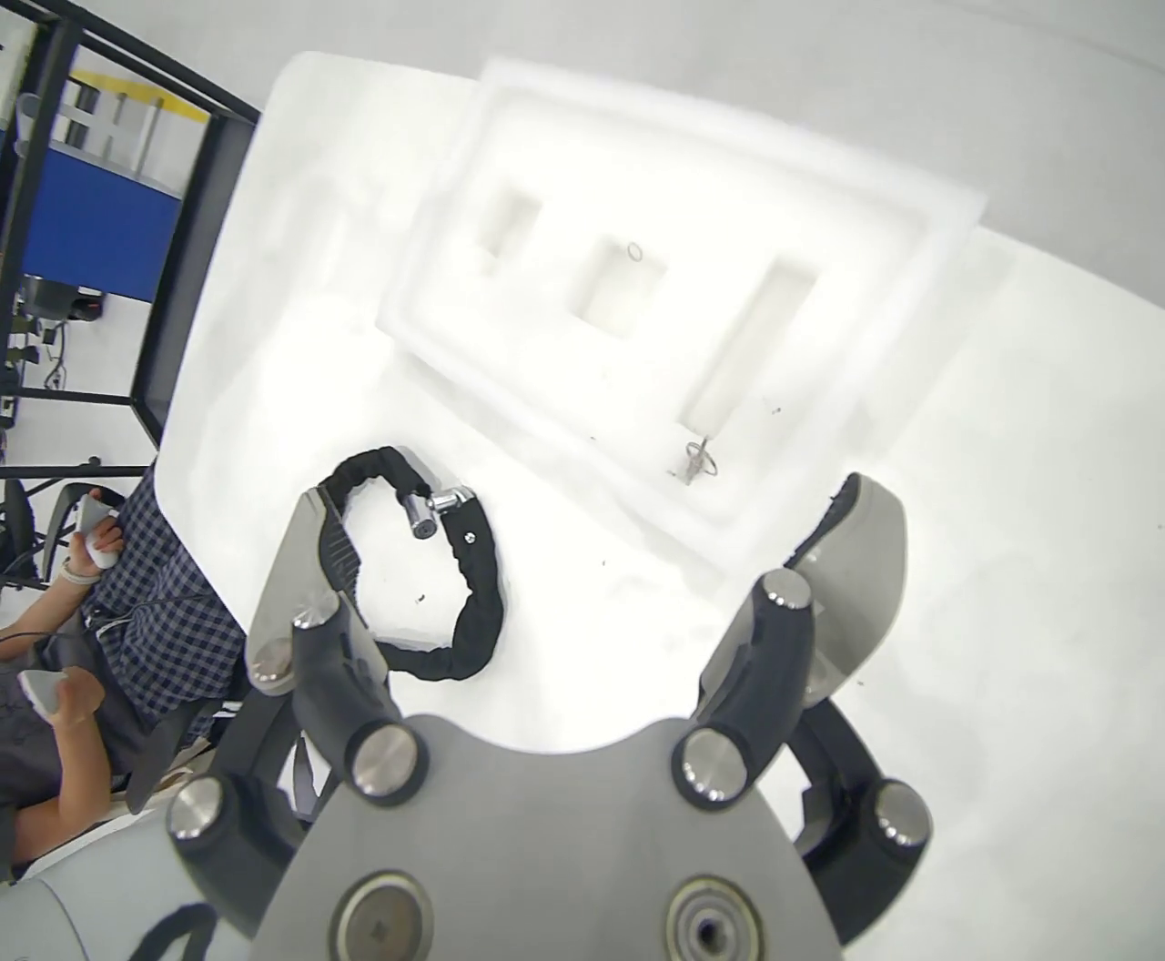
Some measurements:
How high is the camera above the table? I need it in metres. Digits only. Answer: 0.273
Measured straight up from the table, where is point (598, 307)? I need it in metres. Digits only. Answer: 0.031
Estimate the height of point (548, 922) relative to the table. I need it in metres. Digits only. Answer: 0.236
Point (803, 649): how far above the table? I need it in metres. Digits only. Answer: 0.188
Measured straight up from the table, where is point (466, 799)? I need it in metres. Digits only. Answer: 0.232
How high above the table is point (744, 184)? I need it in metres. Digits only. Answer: 0.033
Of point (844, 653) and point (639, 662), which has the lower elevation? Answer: point (639, 662)
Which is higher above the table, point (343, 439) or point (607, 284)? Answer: point (607, 284)
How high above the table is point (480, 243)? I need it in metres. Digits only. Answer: 0.033
